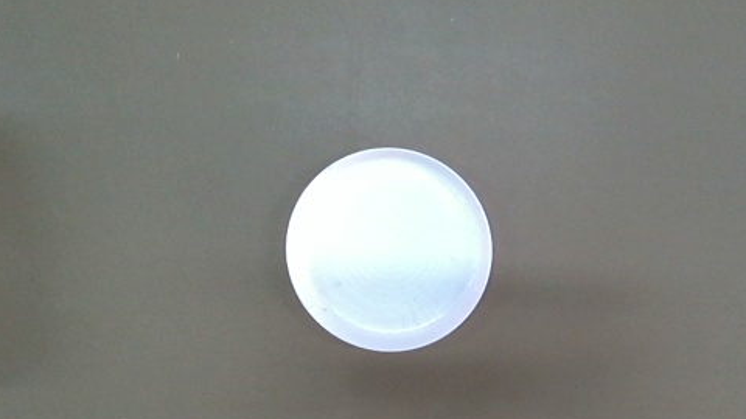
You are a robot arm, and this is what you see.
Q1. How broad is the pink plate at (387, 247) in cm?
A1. About 18.6 cm.

